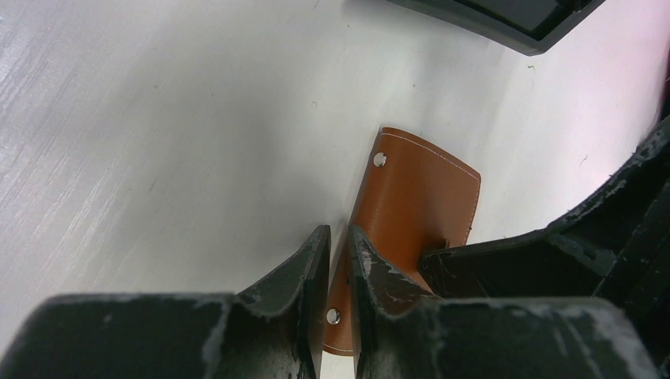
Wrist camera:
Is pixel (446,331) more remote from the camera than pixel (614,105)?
no
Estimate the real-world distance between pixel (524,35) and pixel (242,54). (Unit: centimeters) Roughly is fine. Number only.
14
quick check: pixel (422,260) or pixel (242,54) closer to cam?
pixel (242,54)
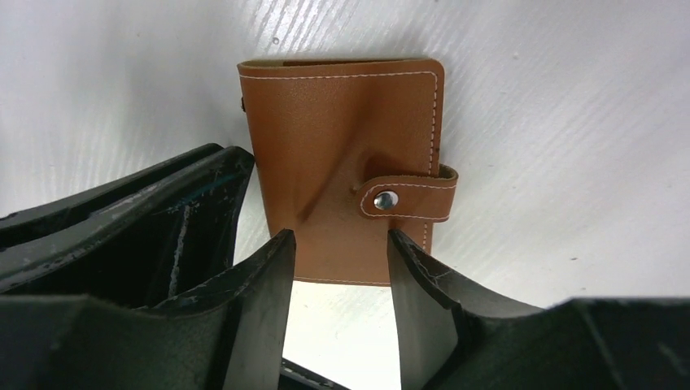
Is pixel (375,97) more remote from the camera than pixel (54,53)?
no
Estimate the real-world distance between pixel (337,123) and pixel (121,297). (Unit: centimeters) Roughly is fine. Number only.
9
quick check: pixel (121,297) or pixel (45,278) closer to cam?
pixel (45,278)
